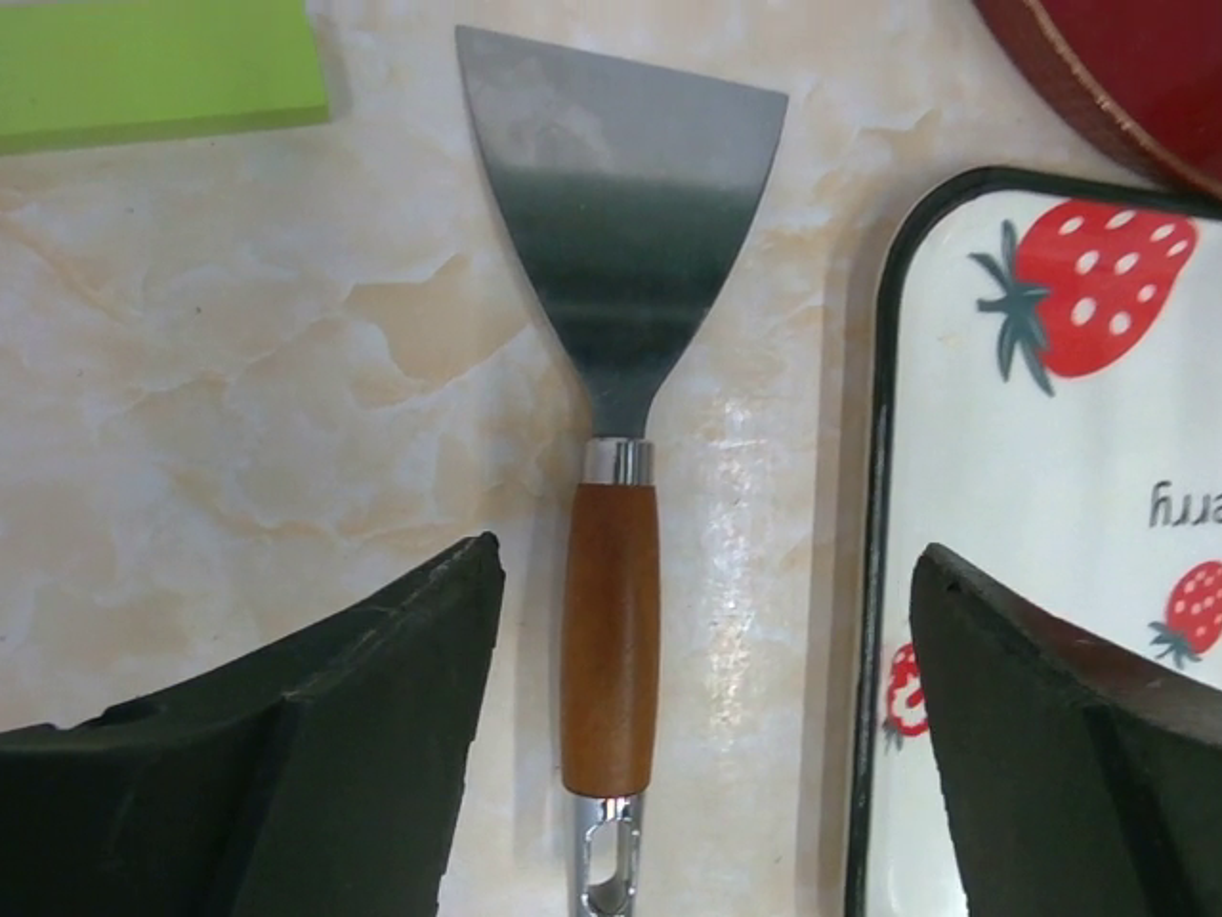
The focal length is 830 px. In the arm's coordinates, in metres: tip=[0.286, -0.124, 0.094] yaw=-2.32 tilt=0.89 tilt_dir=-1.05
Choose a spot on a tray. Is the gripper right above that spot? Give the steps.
Tray: at (1215, 402)
Going straight down, the gripper lands at: (611, 528)
Error right in the picture ≈ 0.228 m
Error up in the picture ≈ 0.036 m
Picture right, in the arm's axes = (cos(yaw), sin(yaw)) = (cos(-2.32), sin(-2.32)) = (-0.681, -0.732)
Picture up, in the arm's axes = (-sin(yaw), cos(yaw)) = (0.732, -0.681)
Move = error right · picture right + error up · picture up = 0.228 · (-0.681, -0.732) + 0.036 · (0.732, -0.681) = (-0.129, -0.191) m
Goal = tip + move = (0.286, -0.124) + (-0.129, -0.191) = (0.157, -0.315) m
Distance to move = √((-0.129)² + (-0.191)²) = 0.230 m
Lined up (within 0.02 m)? 0.230 ≥ 0.02, so no
